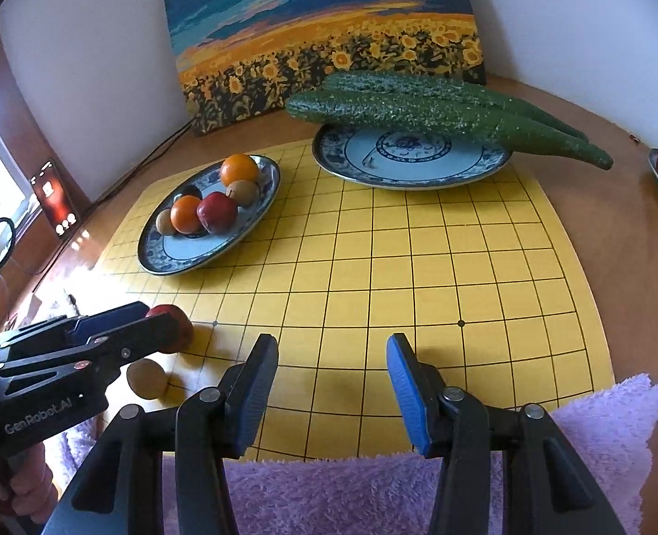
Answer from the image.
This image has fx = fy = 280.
Okay, the red apple seen at (181, 326) versus the spot at (429, 395): which one's closer to the camera? spot at (429, 395)
Pick the farther one: the spot at (479, 130) or the purple towel seen at (379, 500). spot at (479, 130)
For this image, is the camera closer to the spot at (540, 223) or not, when compared with the spot at (520, 57)? Write 1 for yes and 0 for no. 1
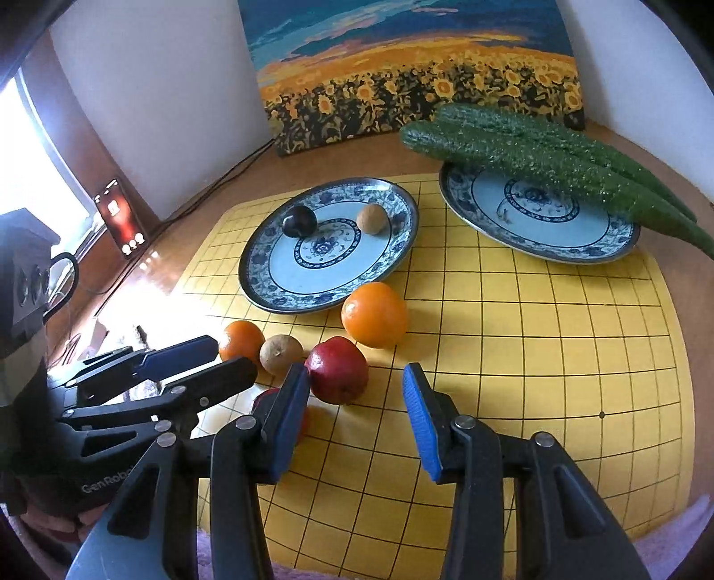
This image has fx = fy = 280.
Okay, the dark plum seen at (299, 220) versus the orange seen at (374, 314): which one's closer to the camera? orange
Pick the farther one: the red fruit seen at (338, 369) or the blue-patterned plate seen at (268, 286). blue-patterned plate
For this image, is the camera closer to the spot at (145, 404) or not, when compared with the small brown fruit seen at (371, 217)? Write 1 for yes and 0 for no. 1
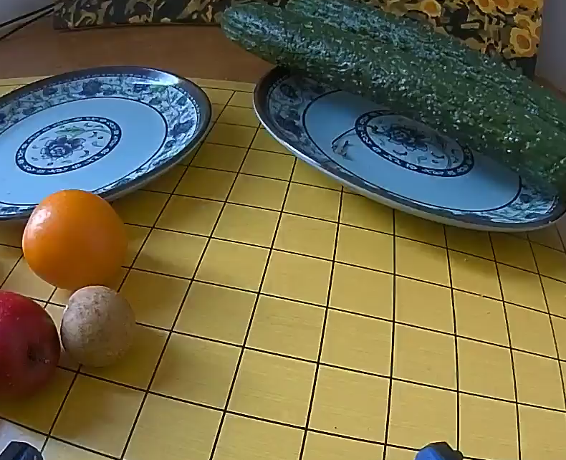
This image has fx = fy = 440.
Okay, the spot at (230, 333) versus the fruit seen at (7, 342): which one's closer to the camera? fruit seen at (7, 342)
Pick the farther one: the spot at (488, 390) or the spot at (188, 204). spot at (188, 204)
For this image, is the camera closer to the spot at (168, 243) or not, when compared with the spot at (439, 354)? Write 1 for yes and 0 for no. 0
